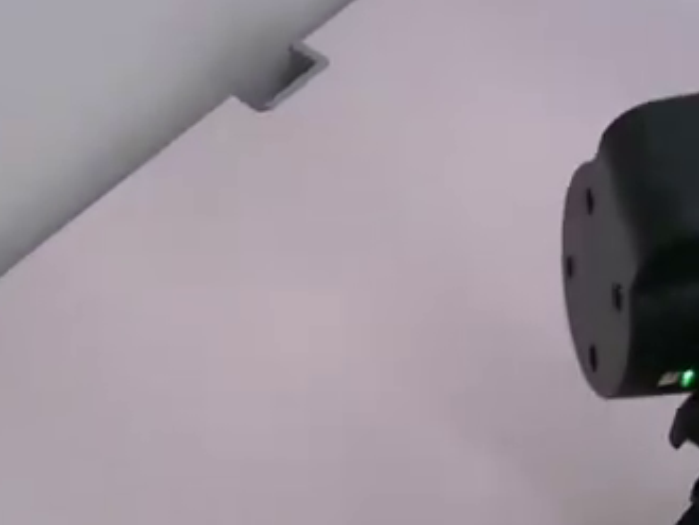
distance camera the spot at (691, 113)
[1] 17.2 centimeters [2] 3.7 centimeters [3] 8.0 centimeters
1
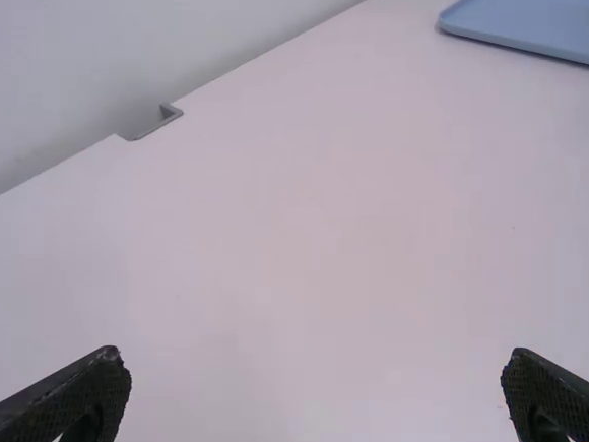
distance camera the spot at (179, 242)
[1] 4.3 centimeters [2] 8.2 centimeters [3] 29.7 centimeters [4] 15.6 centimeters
3
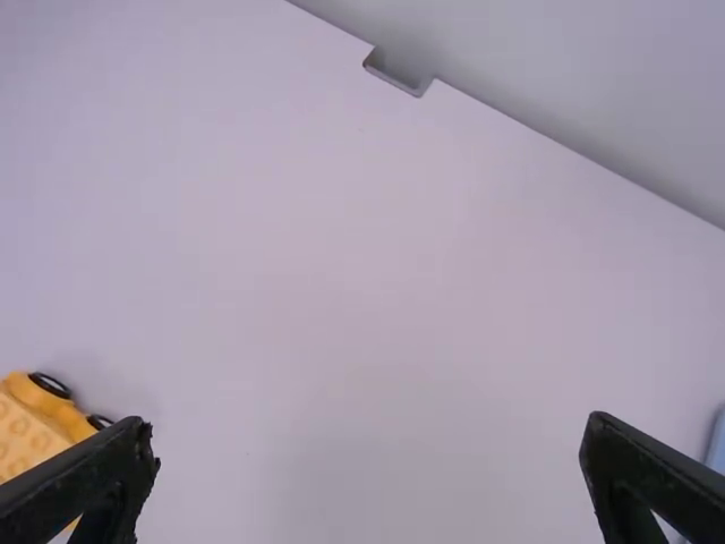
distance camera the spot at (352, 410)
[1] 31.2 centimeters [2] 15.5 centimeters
1
